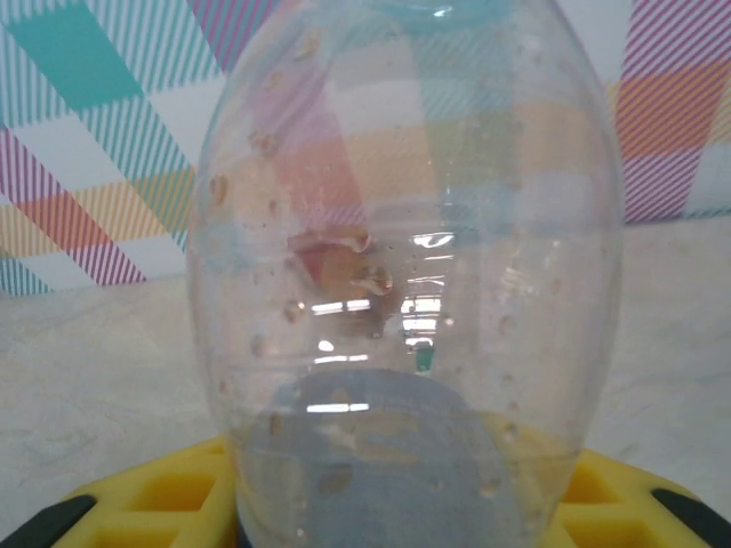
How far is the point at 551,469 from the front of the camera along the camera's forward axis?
0.071m

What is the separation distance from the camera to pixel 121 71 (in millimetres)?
421

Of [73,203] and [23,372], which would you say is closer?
[73,203]

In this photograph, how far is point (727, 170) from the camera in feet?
1.490

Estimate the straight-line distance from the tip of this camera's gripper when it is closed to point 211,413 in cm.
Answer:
43.1

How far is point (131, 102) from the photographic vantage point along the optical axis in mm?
445

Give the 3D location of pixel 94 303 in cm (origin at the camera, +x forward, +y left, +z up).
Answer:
(65.9, 39.3, -4.1)

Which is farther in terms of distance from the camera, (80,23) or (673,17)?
(80,23)

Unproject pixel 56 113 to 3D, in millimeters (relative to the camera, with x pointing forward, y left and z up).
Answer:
(461, 315, 168)

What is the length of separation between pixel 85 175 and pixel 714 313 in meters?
0.675

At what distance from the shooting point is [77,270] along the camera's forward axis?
0.657 metres

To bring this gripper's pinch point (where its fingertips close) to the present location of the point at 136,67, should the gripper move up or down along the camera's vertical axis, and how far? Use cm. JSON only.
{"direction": "up", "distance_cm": 23.0}

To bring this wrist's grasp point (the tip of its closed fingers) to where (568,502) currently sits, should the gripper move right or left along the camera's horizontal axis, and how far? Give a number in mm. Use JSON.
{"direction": "right", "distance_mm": 32}

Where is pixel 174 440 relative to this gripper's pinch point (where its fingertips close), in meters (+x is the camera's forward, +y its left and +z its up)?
(0.378, 0.198, -0.139)

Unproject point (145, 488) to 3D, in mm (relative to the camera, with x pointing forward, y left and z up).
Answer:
(65, 31, -31)

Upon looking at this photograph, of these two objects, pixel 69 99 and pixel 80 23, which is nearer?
pixel 80 23

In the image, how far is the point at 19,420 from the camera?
1.793 ft

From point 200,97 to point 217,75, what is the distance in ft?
0.103

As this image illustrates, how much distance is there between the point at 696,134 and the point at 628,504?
1.625 feet

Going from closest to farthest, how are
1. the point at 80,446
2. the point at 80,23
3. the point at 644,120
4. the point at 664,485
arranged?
the point at 664,485, the point at 80,23, the point at 644,120, the point at 80,446

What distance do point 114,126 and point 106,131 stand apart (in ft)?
0.045

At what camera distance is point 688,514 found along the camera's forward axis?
0.187 feet

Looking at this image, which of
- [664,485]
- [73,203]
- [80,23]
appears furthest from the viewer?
[73,203]

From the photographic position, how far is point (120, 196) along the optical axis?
0.543m

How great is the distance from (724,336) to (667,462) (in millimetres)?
134

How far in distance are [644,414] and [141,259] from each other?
0.620 meters

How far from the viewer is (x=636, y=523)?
56mm
